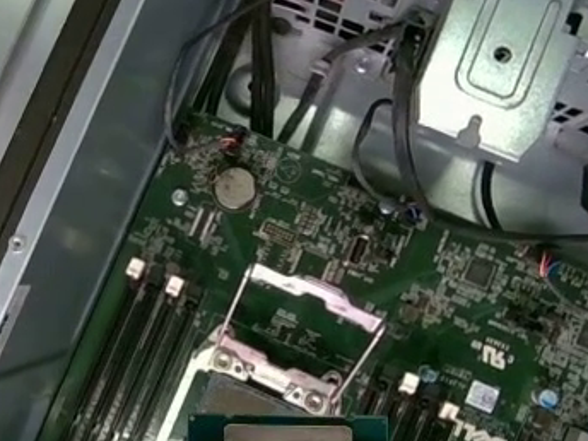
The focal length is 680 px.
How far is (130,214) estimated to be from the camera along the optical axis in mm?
325

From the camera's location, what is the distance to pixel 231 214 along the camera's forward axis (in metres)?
0.331

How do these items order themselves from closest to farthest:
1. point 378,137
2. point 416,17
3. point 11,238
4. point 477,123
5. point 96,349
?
point 11,238
point 477,123
point 416,17
point 96,349
point 378,137

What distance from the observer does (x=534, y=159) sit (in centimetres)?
35.5

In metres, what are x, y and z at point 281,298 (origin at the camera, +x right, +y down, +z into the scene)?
(-0.007, 0.037, 0.328)

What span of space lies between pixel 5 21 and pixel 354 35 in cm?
18.9

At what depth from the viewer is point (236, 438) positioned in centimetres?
14.8

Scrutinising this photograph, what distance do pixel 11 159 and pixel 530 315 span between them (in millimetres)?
250

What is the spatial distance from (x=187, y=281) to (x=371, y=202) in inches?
3.81

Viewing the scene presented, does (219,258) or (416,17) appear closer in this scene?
(416,17)

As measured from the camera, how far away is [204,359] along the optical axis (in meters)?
0.321

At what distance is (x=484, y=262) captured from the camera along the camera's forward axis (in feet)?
1.101

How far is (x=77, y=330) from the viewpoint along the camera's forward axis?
31.4cm

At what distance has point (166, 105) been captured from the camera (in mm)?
297

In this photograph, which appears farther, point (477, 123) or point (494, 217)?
point (494, 217)

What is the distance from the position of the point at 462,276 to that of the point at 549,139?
0.279 feet

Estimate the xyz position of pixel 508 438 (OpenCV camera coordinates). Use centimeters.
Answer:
(9.9, 10.1, 32.9)

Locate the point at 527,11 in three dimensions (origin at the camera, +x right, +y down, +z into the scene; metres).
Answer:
(0.085, -0.077, 0.262)

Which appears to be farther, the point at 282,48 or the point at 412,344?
the point at 282,48

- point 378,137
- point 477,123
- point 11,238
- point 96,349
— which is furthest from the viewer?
point 378,137

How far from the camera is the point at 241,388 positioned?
32.0 cm

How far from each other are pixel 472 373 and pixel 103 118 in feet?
0.708

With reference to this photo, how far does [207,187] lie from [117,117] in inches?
3.95
